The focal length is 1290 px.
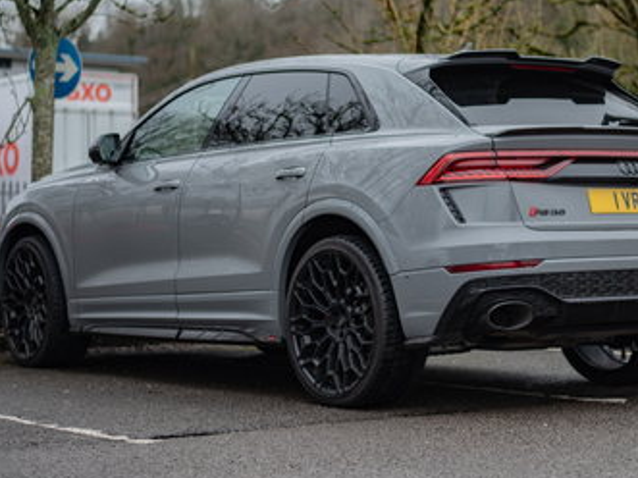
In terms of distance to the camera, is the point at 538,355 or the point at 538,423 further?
the point at 538,355

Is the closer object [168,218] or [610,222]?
[610,222]

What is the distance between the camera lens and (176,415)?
6.16 metres

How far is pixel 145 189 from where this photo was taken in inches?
294

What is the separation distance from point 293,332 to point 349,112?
1.12 meters

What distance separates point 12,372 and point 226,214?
217 cm

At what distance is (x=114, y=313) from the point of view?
25.0 feet

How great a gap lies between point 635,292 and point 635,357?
129 centimetres

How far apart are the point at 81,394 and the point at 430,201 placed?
2.47m

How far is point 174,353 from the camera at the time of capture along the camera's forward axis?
31.6 feet

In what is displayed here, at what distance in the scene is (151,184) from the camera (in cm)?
745

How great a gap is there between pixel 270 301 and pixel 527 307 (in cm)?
149

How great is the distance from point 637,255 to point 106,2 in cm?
939

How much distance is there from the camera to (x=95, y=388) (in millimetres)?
7348

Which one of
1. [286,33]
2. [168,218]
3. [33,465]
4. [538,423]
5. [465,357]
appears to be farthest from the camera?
[286,33]

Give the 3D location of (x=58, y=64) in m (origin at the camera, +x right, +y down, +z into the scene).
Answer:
(-2.58, -1.74, 12.97)

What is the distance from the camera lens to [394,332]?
19.1ft

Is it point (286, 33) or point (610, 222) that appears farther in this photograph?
point (286, 33)

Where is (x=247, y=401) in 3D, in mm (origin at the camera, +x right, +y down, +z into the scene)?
(-359, 827, 6651)

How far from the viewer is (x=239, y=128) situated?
704cm

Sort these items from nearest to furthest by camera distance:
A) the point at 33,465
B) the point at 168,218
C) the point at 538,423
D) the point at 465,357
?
the point at 33,465 < the point at 538,423 < the point at 168,218 < the point at 465,357

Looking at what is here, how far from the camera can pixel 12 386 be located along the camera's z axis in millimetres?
7396

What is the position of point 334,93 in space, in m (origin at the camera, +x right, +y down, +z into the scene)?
(0.08, -0.74, 6.51)
